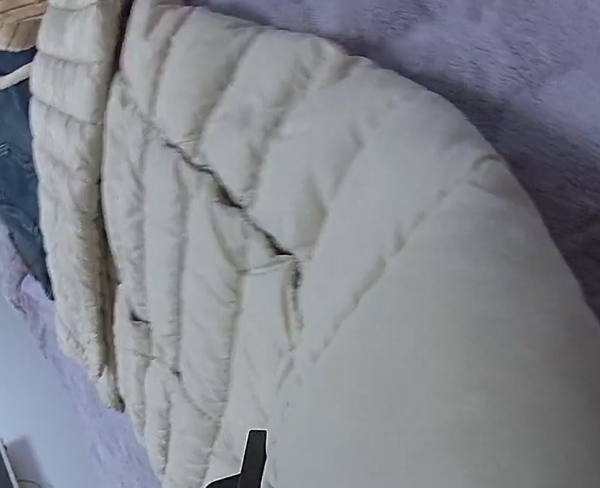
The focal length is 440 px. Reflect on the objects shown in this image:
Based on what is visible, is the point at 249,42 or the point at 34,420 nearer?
the point at 249,42

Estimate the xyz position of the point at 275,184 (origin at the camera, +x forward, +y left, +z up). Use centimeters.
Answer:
(11.7, 0.6, 1.6)

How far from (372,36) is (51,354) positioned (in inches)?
49.87

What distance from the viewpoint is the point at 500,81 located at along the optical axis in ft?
0.310

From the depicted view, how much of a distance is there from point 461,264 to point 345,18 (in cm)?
9.4

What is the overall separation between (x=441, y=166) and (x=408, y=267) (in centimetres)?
2.2

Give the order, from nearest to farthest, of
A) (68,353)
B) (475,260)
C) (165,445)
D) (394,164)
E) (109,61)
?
(475,260), (394,164), (109,61), (165,445), (68,353)

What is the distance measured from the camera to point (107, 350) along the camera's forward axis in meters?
0.360

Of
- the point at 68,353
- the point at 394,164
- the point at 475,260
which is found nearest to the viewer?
the point at 475,260

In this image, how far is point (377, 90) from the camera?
101 mm

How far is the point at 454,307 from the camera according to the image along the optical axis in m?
0.065

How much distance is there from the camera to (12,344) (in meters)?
2.037

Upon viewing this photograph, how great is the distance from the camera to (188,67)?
14.7 centimetres

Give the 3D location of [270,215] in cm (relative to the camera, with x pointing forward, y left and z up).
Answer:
(11.8, 0.8, 0.8)

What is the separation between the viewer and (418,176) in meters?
0.084

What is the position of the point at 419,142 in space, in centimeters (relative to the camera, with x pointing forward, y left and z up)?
(8.8, -2.4, 2.2)

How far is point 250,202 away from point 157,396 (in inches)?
7.01

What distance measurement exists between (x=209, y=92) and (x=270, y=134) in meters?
0.036

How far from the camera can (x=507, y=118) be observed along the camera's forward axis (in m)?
0.097

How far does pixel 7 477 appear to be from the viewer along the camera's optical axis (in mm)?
1422

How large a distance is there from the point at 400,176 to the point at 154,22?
14.5 cm

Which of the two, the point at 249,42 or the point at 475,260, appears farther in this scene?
the point at 249,42

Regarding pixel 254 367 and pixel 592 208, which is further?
pixel 254 367
